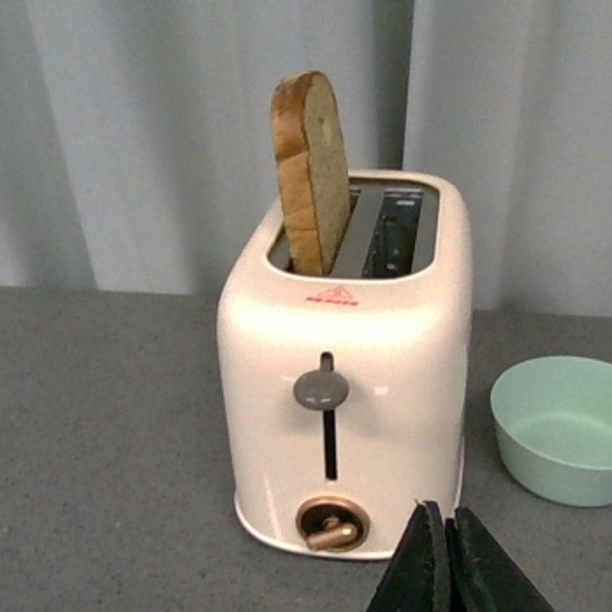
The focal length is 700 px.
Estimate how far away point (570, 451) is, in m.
0.497
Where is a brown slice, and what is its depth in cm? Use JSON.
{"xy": [303, 104], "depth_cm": 34.7}
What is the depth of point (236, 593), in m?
0.388
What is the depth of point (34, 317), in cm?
66.2
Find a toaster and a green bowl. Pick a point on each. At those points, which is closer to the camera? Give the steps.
Toaster: at (343, 364), depth ~ 31.5 cm
Green bowl: at (584, 429), depth ~ 51.2 cm
Depths: 31.5 < 51.2
Answer: toaster
